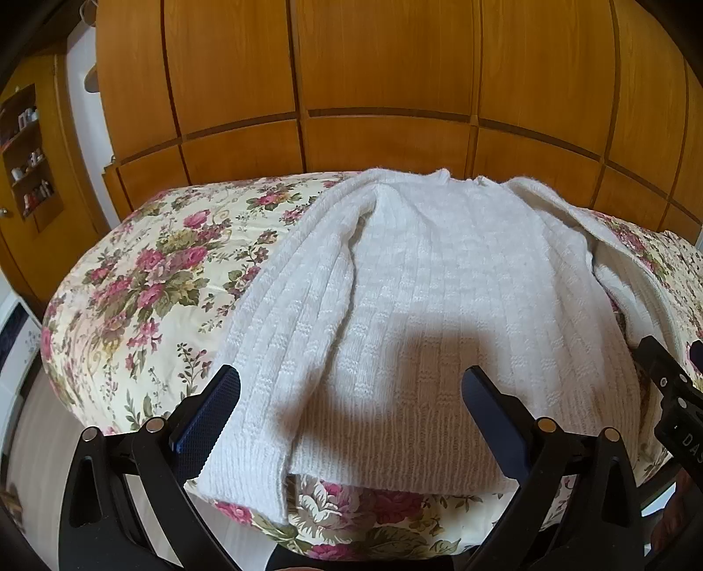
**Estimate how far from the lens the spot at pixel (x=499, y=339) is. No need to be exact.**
21 cm.

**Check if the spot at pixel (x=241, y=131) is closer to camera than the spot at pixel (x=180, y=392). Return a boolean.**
False

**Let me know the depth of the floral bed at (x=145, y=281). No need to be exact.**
32 cm.

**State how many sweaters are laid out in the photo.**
There is one sweater laid out.

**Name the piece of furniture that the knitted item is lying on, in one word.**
Bed

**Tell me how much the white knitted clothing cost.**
The photo can't show how much the white knitted clothing cost.

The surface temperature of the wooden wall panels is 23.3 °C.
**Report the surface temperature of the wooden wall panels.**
23.3 °C

